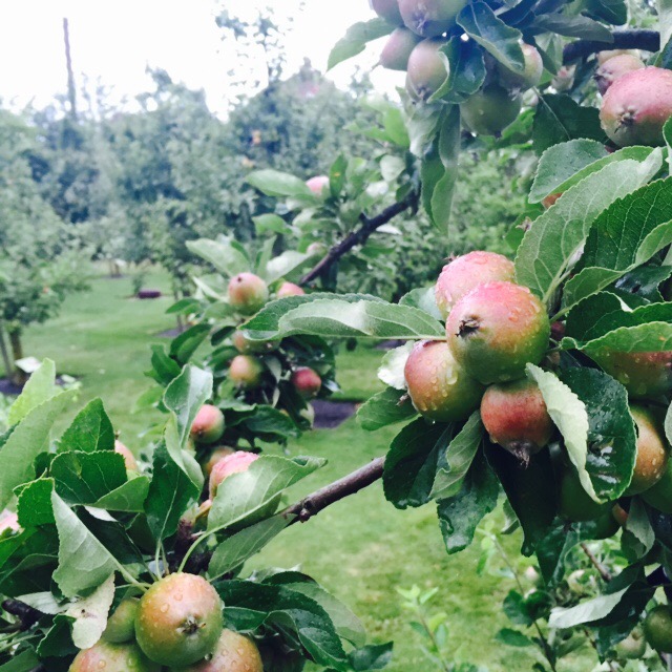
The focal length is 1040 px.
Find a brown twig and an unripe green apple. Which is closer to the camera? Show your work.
Brown twig: at (359, 236), depth ≈ 97.7 cm
Unripe green apple: at (498, 332), depth ≈ 49.1 cm
Compare the depths: 49.1 < 97.7
Closer to the camera: unripe green apple
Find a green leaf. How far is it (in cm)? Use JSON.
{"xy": [353, 320], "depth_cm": 51.6}
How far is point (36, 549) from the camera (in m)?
0.541
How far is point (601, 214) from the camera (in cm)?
49.9
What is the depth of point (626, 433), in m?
0.482
